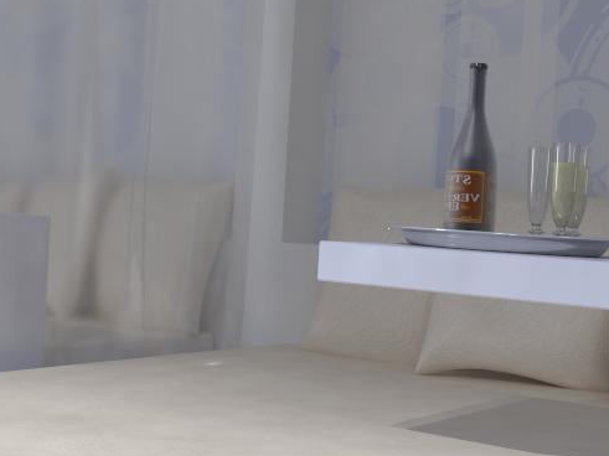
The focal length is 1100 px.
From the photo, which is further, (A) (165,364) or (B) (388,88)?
(B) (388,88)

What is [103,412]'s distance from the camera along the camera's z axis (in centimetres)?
206

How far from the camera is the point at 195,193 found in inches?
125

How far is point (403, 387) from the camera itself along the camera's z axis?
101 inches

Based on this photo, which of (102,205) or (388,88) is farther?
(388,88)

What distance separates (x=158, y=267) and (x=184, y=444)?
134 cm

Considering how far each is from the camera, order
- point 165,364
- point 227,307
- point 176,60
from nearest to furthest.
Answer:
1. point 165,364
2. point 176,60
3. point 227,307

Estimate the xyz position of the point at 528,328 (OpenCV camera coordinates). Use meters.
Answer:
(0.56, 0.25, 2.71)

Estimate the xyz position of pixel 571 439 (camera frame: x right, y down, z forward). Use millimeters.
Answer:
(500, 396, 2046)

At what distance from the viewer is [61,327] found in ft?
9.34

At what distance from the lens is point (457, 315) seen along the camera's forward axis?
9.07ft

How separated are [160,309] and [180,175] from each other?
1.26ft

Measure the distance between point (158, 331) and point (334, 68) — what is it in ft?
3.48

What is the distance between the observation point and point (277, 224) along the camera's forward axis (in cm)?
340

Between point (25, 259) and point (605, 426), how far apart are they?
143cm

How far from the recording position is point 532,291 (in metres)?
1.59

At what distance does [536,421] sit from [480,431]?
0.64 ft

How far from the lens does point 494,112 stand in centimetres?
320

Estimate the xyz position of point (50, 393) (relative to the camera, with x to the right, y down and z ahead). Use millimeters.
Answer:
(-508, 331, 2199)

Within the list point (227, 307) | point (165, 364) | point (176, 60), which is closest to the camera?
point (165, 364)

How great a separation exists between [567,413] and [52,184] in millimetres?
1373

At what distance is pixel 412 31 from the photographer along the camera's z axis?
337cm
